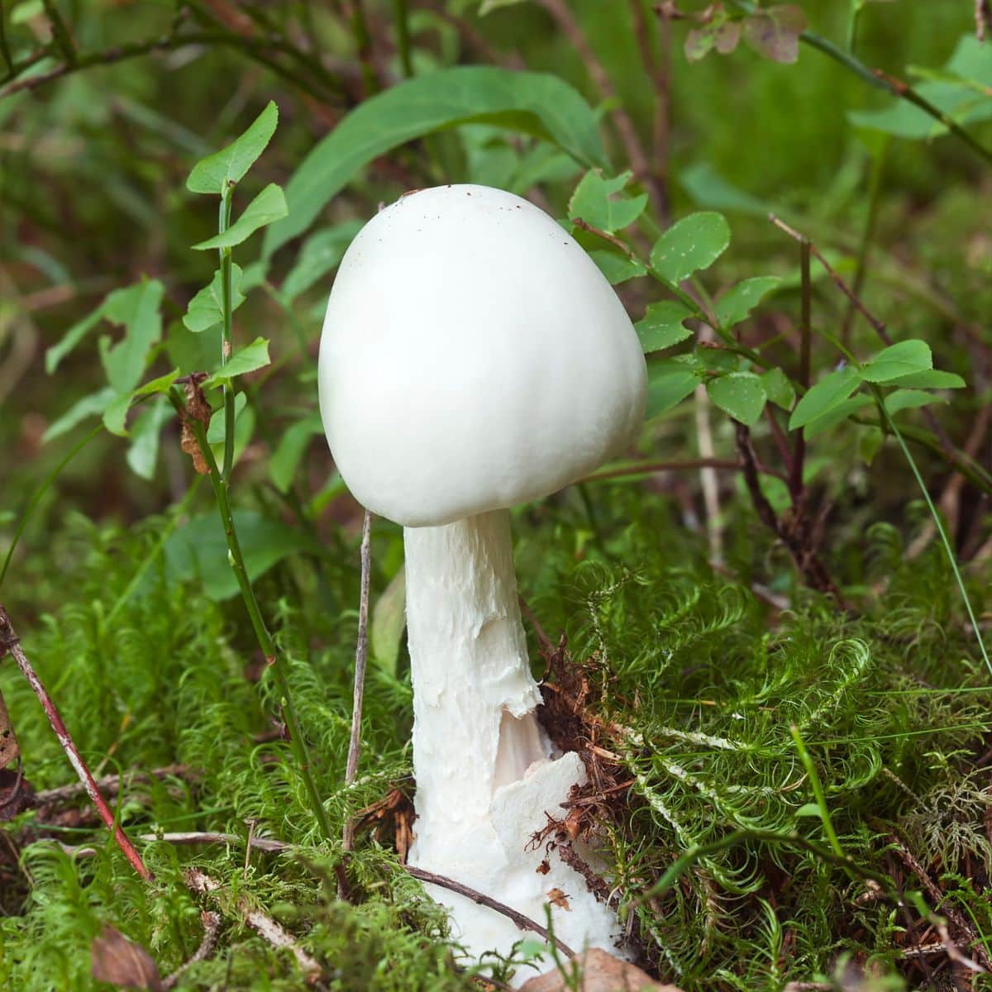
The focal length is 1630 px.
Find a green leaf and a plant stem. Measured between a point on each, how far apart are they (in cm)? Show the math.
Green leaf: at (431, 116), depth: about 36.5 cm
Plant stem: at (257, 620), depth: about 28.1 cm
Offset across the image: about 11.0 cm
Depth offset = 36.5 - 28.1 = 8.4 cm
Distance = sqrt(offset across the image^2 + depth offset^2) = sqrt(11.0^2 + 8.4^2) = 13.8 cm
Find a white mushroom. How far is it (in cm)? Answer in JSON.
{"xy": [450, 460], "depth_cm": 27.7}
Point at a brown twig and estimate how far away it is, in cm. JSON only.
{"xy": [360, 679], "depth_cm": 31.6}
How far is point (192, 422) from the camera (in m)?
0.280
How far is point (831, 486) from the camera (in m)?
0.447
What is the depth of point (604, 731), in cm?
31.5
